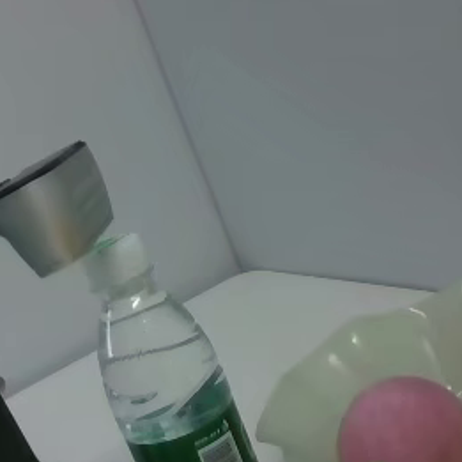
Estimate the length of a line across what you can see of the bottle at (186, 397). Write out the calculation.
Physical size ≈ 5.6 cm
Endpoints: (120, 426), (225, 382)
Size in pixels = √((225 − 120)² + (426 − 382)²) = 114 px
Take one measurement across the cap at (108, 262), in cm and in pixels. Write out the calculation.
Physical size ≈ 3.0 cm
Endpoints: (86, 270), (145, 251)
Size in pixels = √((145 − 86)² + (270 − 251)²) = 62 px
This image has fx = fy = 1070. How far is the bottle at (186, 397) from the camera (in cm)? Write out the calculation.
Depth = focal length × physical size / size in pixels = 1070 × 5.6 / 114 = 52.6 cm
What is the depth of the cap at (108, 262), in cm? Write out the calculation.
Depth = focal length × physical size / size in pixels = 1070 × 3.0 / 62 = 51.8 cm
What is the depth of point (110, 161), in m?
0.988
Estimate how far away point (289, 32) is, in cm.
80.5
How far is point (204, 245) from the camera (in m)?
1.032
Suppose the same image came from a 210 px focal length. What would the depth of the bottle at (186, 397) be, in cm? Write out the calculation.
Depth = focal length × physical size / size in pixels = 210 × 5.6 / 114 = 10.3 cm
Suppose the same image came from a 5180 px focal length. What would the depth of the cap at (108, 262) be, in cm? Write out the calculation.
Depth = focal length × physical size / size in pixels = 5180 × 3.0 / 62 = 250.6 cm
